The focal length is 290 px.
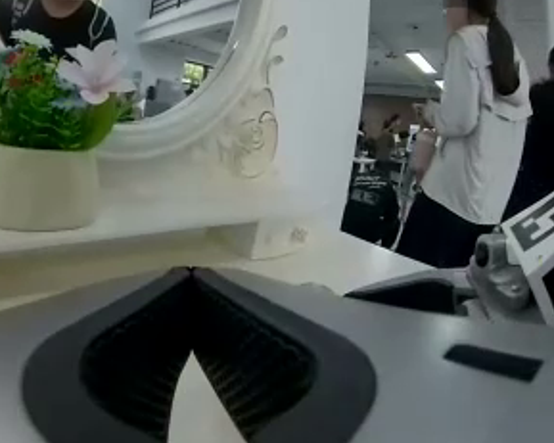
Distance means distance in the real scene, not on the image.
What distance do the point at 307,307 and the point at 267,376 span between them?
0.022 m

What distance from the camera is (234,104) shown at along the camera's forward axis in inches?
18.01

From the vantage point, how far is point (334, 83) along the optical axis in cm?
72.5

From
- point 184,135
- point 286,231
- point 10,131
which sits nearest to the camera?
point 10,131

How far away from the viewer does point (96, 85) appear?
17.8 centimetres

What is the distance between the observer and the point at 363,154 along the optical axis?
551.5 cm

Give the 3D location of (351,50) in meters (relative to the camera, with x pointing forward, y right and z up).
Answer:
(0.766, 0.245, 0.481)

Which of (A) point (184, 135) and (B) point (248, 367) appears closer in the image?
(B) point (248, 367)

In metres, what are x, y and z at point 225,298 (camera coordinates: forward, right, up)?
(0.098, -0.016, -0.026)

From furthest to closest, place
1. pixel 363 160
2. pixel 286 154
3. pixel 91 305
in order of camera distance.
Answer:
pixel 363 160
pixel 286 154
pixel 91 305

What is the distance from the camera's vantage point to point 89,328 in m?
0.066

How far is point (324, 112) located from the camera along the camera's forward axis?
72.0 centimetres

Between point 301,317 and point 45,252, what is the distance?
0.386 meters

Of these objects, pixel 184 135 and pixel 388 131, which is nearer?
pixel 184 135

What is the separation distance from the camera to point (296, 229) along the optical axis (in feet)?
1.712

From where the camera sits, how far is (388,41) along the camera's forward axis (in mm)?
3886

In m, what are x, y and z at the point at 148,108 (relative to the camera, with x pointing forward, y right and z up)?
(0.372, -0.186, 0.161)

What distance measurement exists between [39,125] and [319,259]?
1.549 feet

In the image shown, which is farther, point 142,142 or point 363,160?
point 363,160

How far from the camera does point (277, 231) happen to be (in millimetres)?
491

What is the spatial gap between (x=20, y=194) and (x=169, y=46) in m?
0.308

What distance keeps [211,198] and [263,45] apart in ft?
0.955

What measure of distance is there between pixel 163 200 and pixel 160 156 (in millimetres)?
66
